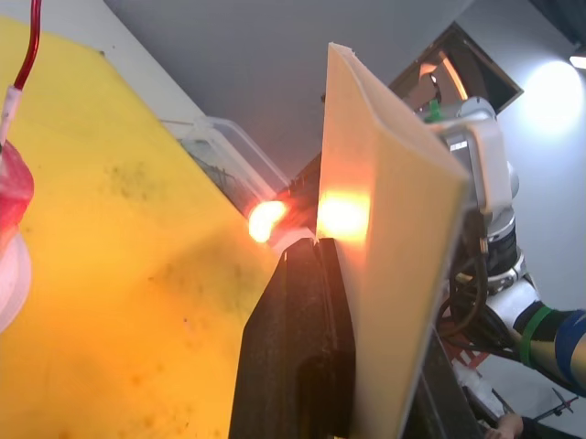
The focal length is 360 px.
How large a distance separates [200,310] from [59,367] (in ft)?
0.38

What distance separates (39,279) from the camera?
0.20 metres

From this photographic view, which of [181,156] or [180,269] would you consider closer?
[180,269]

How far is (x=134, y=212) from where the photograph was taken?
30.6cm

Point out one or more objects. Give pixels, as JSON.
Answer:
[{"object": "clear tray", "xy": [220, 155]}]

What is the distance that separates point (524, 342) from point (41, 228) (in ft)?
1.30

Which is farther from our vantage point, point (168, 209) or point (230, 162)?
point (230, 162)

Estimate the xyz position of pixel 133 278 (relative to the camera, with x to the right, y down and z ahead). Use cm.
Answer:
(-11.5, 4.1, 25.6)

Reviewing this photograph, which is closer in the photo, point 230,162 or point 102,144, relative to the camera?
point 102,144

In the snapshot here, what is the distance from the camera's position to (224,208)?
439 millimetres

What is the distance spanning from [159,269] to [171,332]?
2.18 inches

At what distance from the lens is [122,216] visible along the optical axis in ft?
0.96

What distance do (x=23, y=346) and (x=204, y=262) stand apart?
16.7 centimetres

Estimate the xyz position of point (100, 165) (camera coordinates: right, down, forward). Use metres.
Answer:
(-0.170, -0.049, 0.315)

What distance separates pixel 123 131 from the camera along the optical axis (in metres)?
0.39

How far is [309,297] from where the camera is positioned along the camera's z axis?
66 millimetres

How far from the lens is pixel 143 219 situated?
1.012 ft

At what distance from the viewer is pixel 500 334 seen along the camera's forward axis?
342 millimetres
